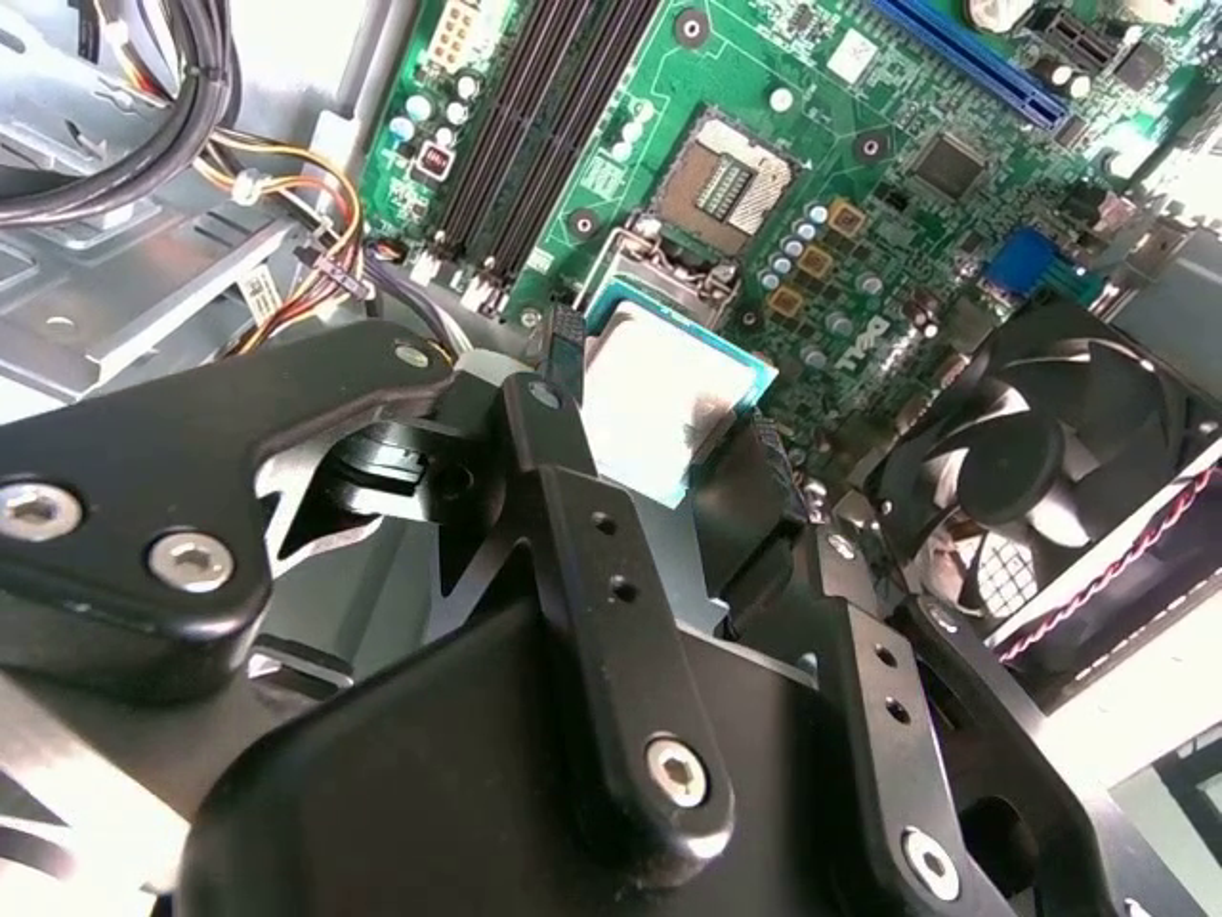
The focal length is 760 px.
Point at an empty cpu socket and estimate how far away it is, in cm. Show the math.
Location: (737, 182)
Edges: (691, 236), (753, 137)
Size in the image = √((753 - 691)² + (236 - 137)²) = 117 px
True size ≈ 4.0 cm
Depth = focal length · true size / size in the image = 760 · 4.0 / 117 = 26.0 cm
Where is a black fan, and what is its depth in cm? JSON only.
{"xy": [1014, 478], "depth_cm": 21.6}
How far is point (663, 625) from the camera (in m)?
0.078
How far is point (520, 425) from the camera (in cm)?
10.4
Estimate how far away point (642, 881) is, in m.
0.060
